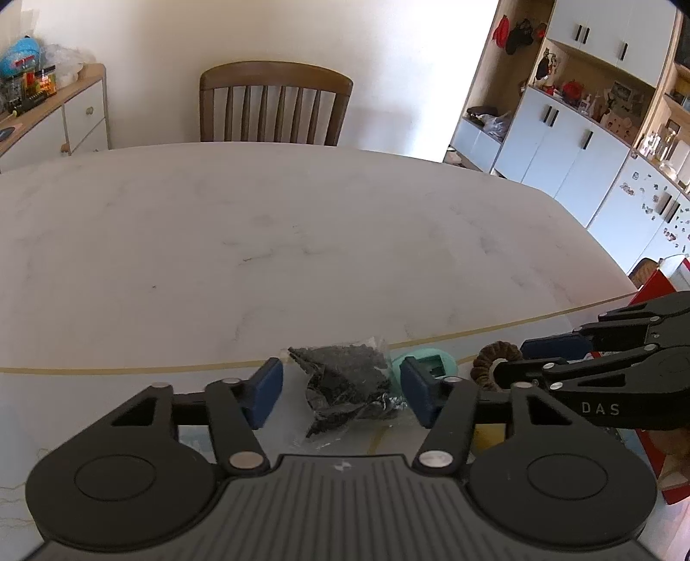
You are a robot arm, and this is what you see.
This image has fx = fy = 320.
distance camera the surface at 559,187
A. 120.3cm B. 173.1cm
B.

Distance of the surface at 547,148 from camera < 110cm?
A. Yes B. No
B.

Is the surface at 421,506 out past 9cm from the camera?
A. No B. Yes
A.

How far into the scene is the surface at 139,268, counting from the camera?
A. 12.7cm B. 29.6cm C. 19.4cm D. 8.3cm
C.

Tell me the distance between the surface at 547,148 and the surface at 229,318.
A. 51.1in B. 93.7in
B.

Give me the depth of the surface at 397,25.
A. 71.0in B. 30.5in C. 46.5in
B.

